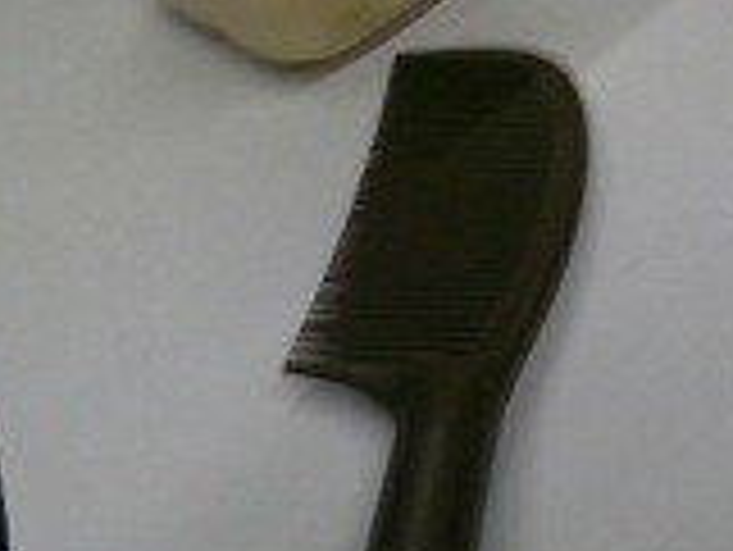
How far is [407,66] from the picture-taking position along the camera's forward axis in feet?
0.832

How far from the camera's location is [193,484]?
0.186m

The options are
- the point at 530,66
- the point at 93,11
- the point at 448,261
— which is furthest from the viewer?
the point at 93,11

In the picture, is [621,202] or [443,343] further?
[621,202]

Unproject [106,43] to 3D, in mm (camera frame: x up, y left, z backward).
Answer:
(64, 72, -286)

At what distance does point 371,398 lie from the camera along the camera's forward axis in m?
0.193

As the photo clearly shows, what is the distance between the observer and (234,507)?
181mm

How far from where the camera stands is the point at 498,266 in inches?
7.80

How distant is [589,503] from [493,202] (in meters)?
0.070

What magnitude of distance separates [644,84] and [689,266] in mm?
58

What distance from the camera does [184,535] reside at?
0.179m

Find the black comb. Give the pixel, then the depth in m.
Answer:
[448,407], 0.173 m

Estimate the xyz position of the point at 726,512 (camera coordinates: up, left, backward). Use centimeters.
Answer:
(-4.1, -6.2, -16.5)

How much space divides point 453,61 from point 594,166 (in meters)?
0.048

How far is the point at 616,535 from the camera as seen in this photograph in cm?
16.6

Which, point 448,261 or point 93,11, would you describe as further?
point 93,11

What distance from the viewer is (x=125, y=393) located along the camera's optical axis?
203 mm

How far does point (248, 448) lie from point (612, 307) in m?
0.078
